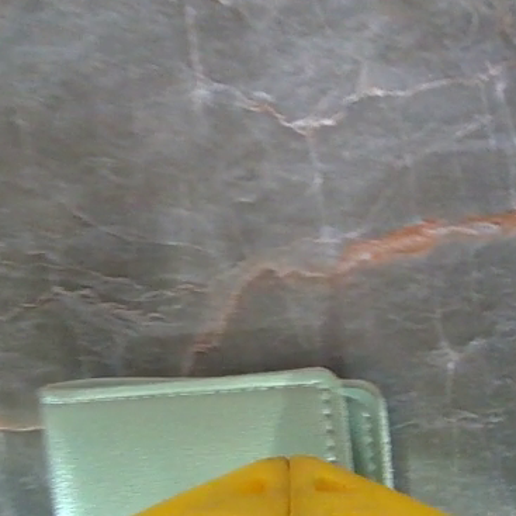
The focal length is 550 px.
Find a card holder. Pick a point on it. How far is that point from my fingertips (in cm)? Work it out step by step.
Where the fingertips would meet: at (294, 484), depth: about 9.3 cm
Card holder: at (132, 443), depth: about 12.1 cm
Forward = object depth - fingertip depth = 12.1 - 9.3 = 2.8 cm
Right of the fingertips: about -3.6 cm
Down from the fingertips: about 0.1 cm
Straight-line distance = sqrt(forward^2 + right^2 + down^2) = sqrt(2.8^2 + (-3.6)^2 + 0.1^2) = 4.6 cm
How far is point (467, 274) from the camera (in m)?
0.109
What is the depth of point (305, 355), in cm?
12.1
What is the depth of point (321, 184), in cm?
11.7
